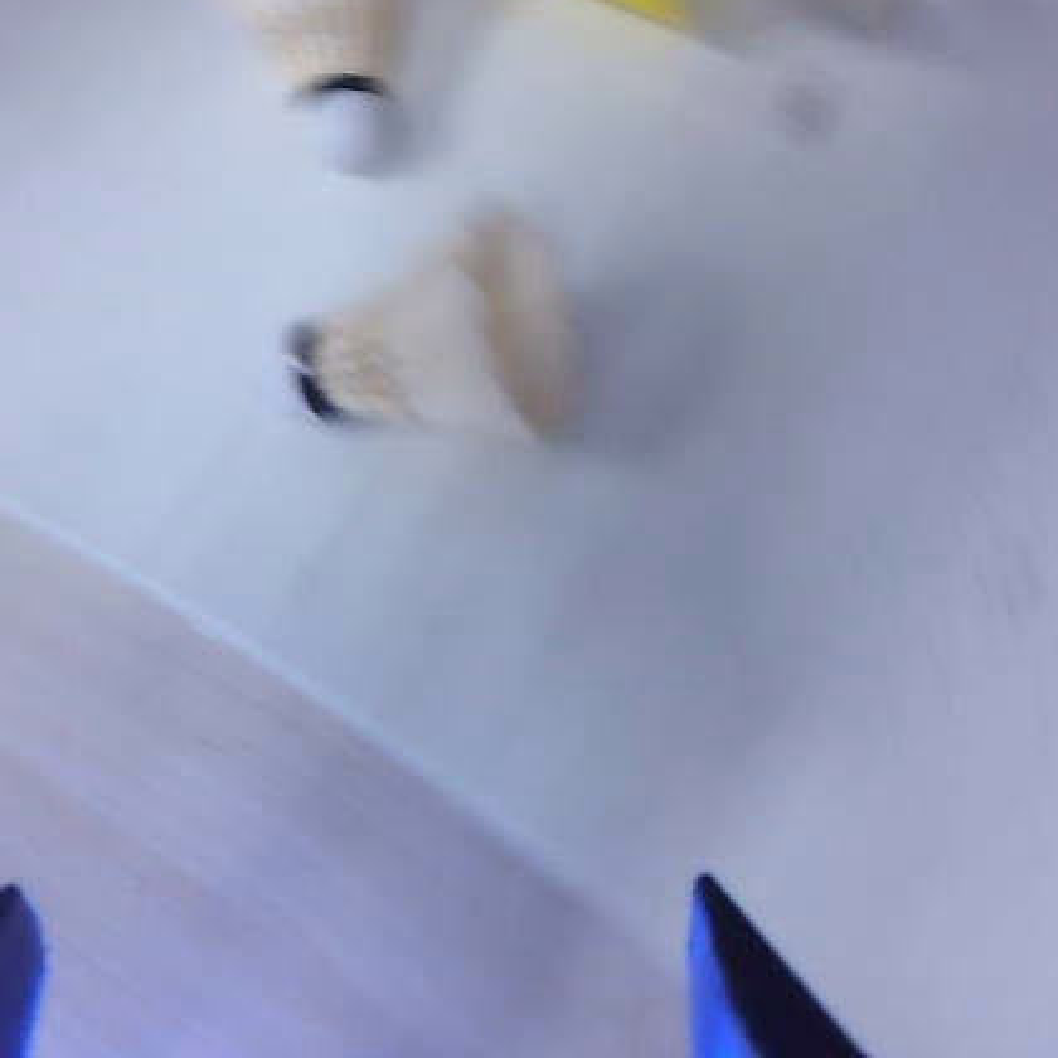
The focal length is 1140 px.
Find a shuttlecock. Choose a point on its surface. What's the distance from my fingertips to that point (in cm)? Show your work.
Where the fingertips would meet: at (370, 895), depth ~ 9.6 cm
Shuttlecock: at (467, 341), depth ~ 32.9 cm
Forward = object depth - fingertip depth = 32.9 - 9.6 = 23.3 cm
Right of the fingertips ~ 0.6 cm
Down from the fingertips ~ -6.8 cm
Total distance = sqrt(forward**2 + right**2 + down**2) = sqrt(23.3**2 + 0.6**2 + (-6.8)**2) = 24.3 cm
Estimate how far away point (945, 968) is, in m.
0.24
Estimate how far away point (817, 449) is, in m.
0.29
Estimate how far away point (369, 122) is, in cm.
35.2
